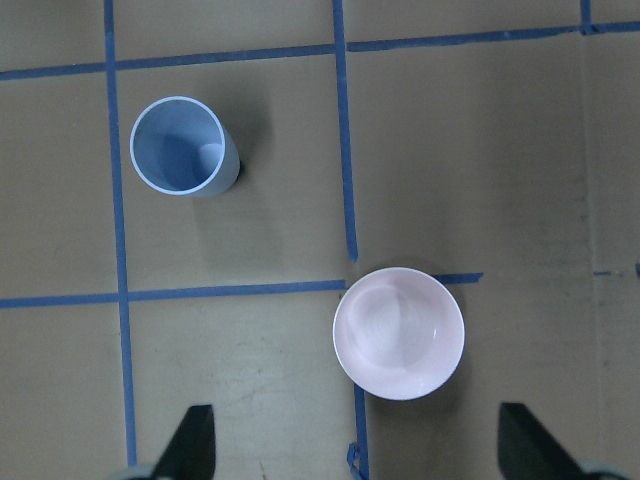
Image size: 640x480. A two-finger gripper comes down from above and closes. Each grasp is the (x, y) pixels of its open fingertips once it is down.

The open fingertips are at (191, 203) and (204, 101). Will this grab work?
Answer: Yes

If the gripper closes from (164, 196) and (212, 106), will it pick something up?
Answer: Yes

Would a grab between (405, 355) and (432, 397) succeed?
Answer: Yes

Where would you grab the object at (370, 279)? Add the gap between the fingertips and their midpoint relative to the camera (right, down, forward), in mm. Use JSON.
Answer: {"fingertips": [[415, 319], [461, 296]], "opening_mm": 49, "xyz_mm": [110, 66, 447]}

